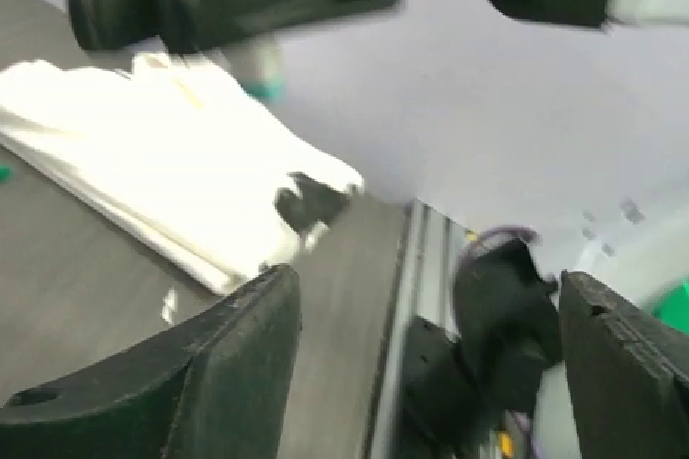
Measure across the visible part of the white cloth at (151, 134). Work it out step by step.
True span ~ 24.0 cm
Opposite edges: (49, 63), (312, 245)
Apparent span = sqrt((312 - 49)**2 + (245 - 63)**2) = 320 px
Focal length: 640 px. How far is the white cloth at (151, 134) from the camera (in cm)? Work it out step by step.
Depth = focal length * true span / apparent span = 640 * 24.0 / 320 = 48.0 cm
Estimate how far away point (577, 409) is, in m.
0.13
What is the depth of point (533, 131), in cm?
68.2
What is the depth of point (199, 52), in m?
0.11
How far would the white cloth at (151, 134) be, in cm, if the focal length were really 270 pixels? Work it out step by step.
Depth = focal length * true span / apparent span = 270 * 24.0 / 320 = 20.2 cm
